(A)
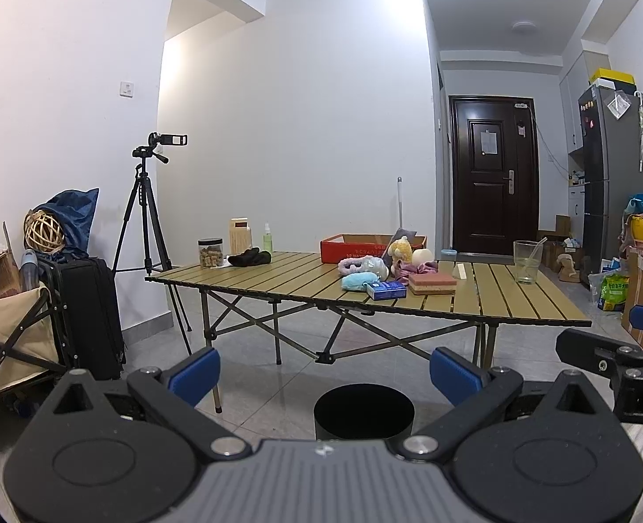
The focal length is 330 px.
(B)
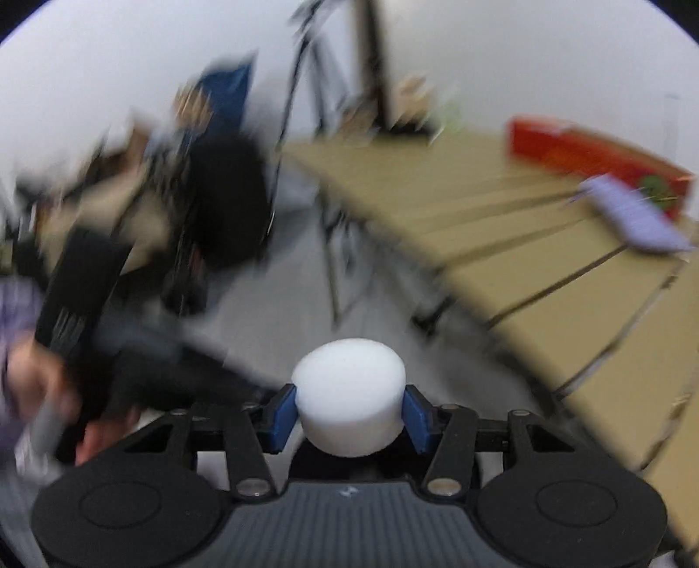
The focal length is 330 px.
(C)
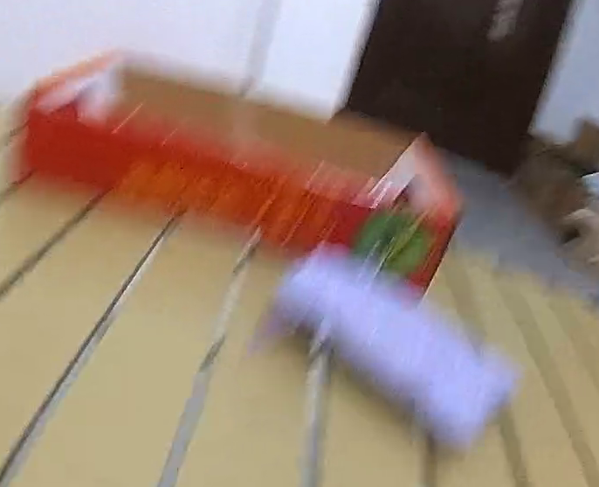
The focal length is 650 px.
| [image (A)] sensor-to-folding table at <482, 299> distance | 66 centimetres |
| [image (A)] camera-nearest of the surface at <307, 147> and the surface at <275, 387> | the surface at <275, 387> |
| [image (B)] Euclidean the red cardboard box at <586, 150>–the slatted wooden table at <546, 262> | 30 centimetres |
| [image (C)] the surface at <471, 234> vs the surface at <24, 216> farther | the surface at <471, 234> |
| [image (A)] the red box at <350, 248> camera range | 104 centimetres |
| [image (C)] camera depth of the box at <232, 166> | 46 centimetres |
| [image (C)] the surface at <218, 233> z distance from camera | 48 centimetres |
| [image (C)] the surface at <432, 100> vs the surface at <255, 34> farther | the surface at <432, 100> |
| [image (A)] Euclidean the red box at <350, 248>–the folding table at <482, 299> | 48 centimetres |
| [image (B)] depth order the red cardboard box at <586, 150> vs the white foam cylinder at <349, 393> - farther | the red cardboard box |
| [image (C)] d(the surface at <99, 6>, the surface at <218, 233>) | 139 centimetres |
